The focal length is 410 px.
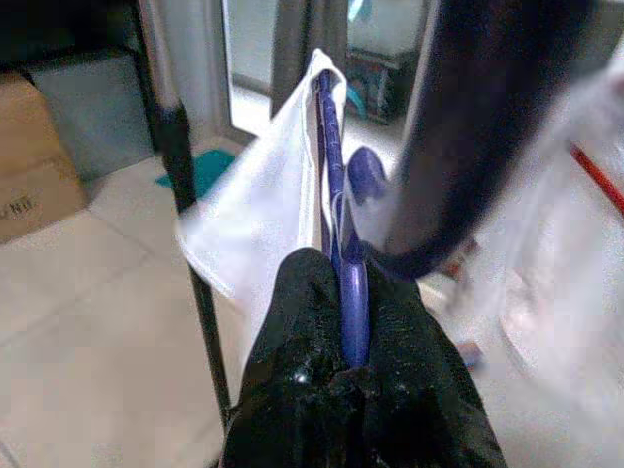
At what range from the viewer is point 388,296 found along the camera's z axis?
0.074 m

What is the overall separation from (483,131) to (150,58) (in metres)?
0.367

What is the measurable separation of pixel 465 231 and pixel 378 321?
0.021m

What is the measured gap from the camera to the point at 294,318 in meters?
0.069

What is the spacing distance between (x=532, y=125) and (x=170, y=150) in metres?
0.395

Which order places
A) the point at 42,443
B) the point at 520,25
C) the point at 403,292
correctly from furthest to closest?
the point at 42,443 → the point at 403,292 → the point at 520,25

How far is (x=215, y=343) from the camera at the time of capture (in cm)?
61.9

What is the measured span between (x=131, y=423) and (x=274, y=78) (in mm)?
987

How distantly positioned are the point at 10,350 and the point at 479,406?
1.202 m

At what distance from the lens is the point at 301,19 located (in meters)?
1.074

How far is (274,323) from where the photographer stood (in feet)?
0.230

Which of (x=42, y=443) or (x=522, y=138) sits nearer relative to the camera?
(x=522, y=138)

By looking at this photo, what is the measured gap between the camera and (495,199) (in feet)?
0.211

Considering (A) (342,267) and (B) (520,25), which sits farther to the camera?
(A) (342,267)

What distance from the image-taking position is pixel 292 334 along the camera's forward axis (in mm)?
66

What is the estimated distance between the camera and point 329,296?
7.4 cm

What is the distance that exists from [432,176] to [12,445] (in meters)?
1.083

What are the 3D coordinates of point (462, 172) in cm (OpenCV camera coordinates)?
(2.4, -1.0, 6.3)

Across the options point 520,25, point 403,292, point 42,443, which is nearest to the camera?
point 520,25

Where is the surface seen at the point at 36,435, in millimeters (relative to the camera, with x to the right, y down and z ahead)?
(-569, 416, 844)

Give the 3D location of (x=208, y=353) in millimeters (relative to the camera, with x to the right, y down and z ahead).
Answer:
(-161, 186, 631)

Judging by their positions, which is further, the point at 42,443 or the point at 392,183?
the point at 42,443

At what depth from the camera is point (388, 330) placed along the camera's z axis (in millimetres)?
68
